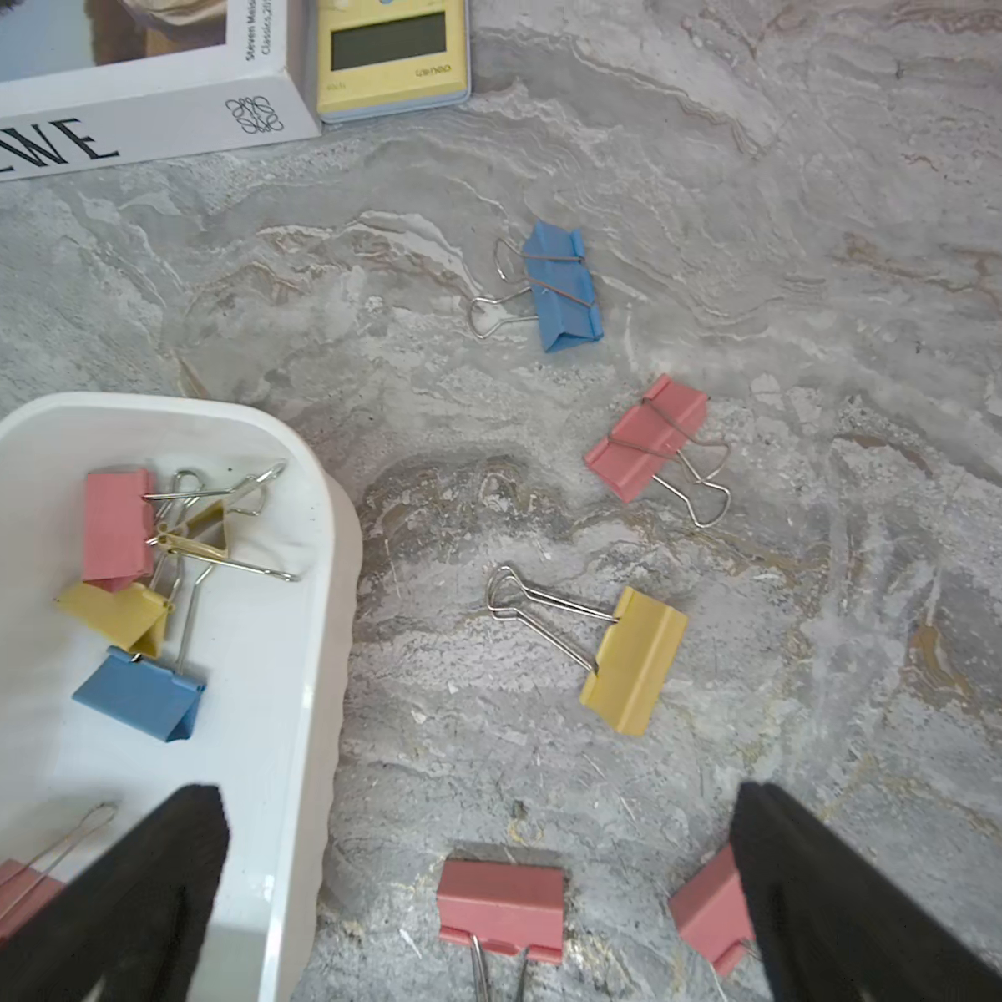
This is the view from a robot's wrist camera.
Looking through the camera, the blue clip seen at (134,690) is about 256 millimetres away.
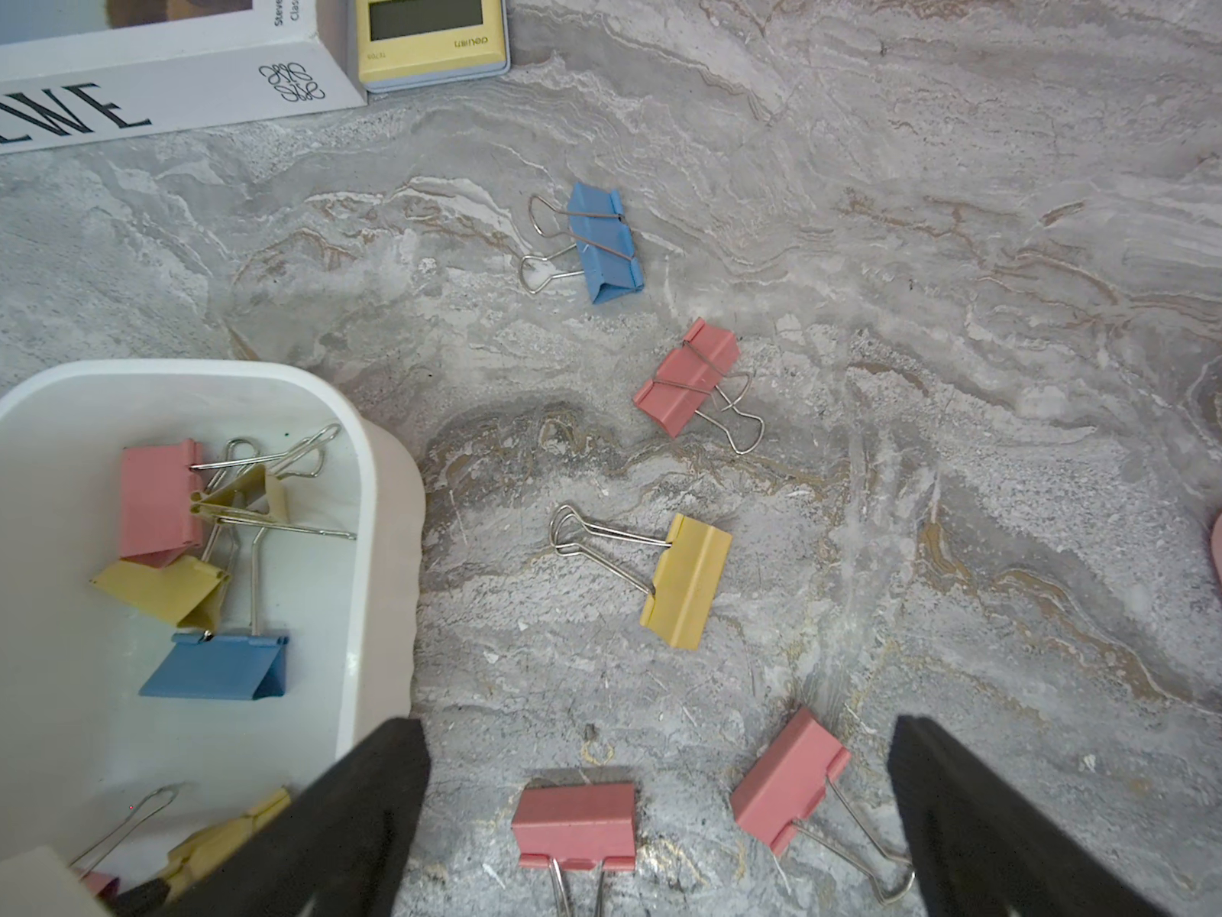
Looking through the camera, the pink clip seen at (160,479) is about 231 millimetres away.
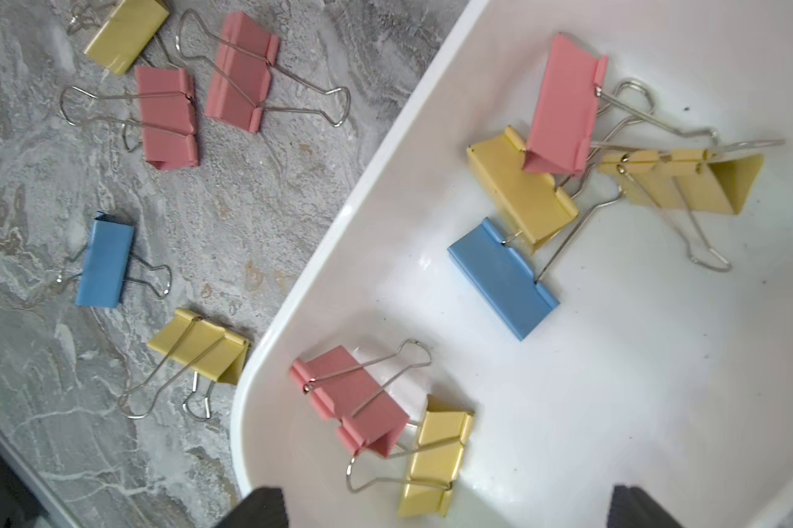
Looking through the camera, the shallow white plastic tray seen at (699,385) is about 178 millimetres away.
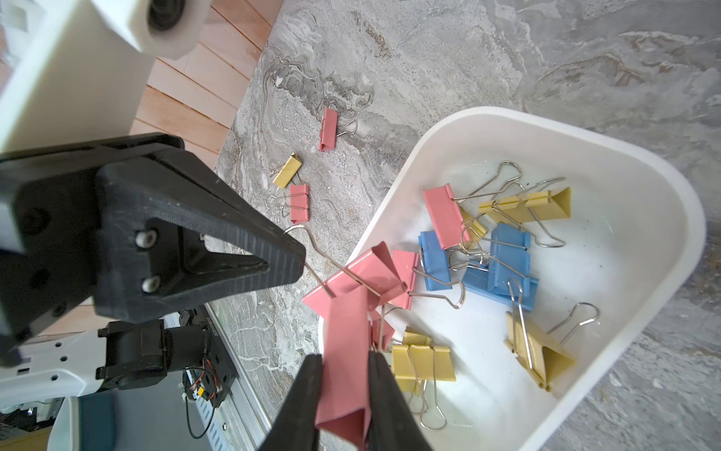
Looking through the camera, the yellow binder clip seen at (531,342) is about 167 millimetres away.
